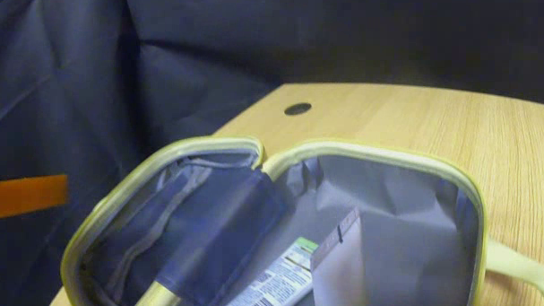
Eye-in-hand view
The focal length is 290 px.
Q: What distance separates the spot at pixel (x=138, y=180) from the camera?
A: 37.5 centimeters
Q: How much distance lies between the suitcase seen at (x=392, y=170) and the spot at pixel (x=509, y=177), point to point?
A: 15.3 centimeters
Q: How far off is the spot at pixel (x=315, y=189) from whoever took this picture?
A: 29.9 centimeters
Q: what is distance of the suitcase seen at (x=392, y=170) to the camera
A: 23.9 centimeters
